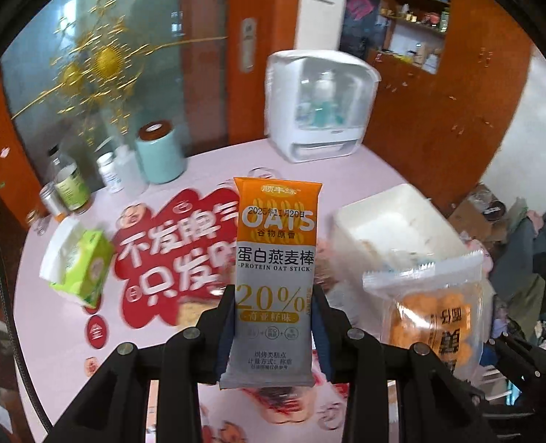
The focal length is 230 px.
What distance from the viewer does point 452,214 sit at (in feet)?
4.258

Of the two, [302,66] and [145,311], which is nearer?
[145,311]

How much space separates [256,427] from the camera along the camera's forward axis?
0.215 meters

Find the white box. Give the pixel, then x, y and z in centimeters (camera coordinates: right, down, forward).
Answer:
[400, 224], at (30.7, 0.4, 48.4)

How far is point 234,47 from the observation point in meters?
0.448

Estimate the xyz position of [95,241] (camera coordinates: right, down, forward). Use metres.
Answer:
(-0.321, 0.032, 0.314)

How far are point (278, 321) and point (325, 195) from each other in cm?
45.4

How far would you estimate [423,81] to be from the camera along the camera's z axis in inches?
49.12

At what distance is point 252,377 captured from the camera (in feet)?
0.316

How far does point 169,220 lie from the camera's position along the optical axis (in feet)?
1.453

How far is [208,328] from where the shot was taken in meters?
0.082

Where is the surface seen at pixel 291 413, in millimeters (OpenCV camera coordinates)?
(28, 270, 232)

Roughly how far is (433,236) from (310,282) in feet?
1.530

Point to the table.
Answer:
[52,323]

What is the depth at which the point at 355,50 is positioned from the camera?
2.091 m

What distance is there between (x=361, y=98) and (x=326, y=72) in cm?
12.0

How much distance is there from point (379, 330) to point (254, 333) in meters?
0.317

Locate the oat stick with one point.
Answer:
(277, 272)

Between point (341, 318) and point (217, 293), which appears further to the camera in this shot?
point (217, 293)

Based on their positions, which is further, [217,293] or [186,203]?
[186,203]
